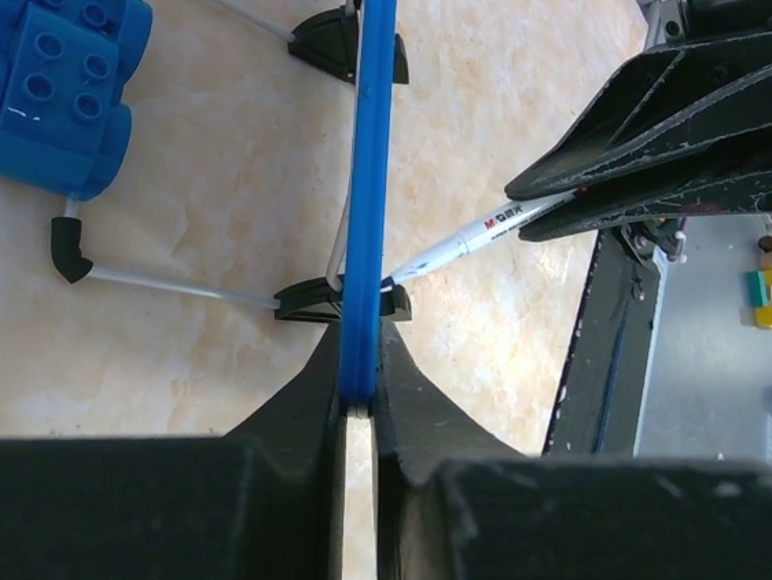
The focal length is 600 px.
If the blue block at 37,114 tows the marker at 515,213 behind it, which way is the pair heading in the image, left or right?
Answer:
Left.
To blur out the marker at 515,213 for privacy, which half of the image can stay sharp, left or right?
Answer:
Left.
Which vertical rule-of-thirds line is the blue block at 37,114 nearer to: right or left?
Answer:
Left.
